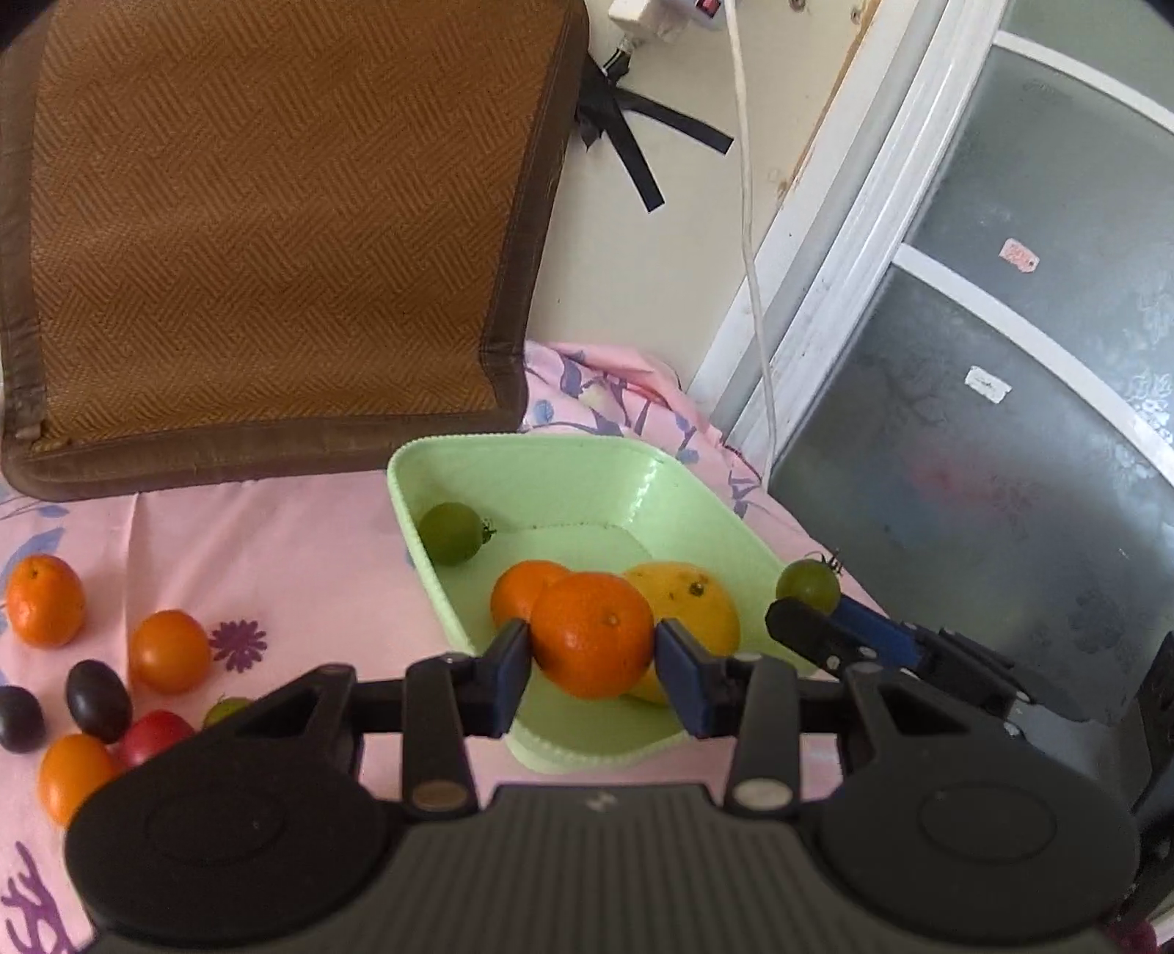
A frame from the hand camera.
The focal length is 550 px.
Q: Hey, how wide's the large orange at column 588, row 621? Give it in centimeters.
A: 3.2 centimetres
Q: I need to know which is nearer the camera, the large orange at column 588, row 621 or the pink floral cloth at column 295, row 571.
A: The large orange
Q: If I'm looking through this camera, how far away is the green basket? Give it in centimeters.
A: 30.8 centimetres
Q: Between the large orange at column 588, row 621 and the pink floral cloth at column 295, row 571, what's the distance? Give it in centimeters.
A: 15.5 centimetres
